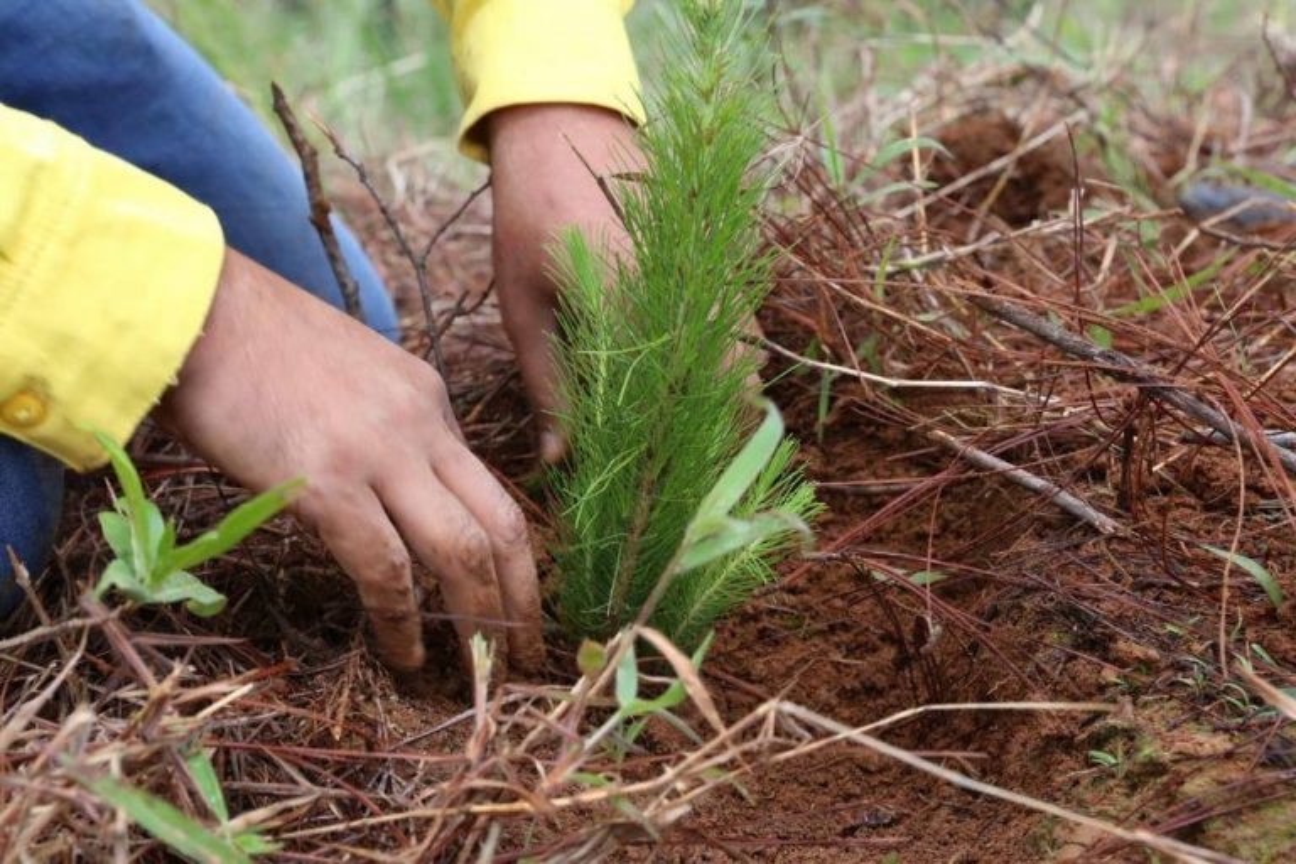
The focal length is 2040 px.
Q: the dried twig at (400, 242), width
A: 0.004 meters.
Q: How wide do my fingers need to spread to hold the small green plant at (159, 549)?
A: 0.052 meters.
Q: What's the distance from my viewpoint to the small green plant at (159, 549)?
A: 0.580 meters.
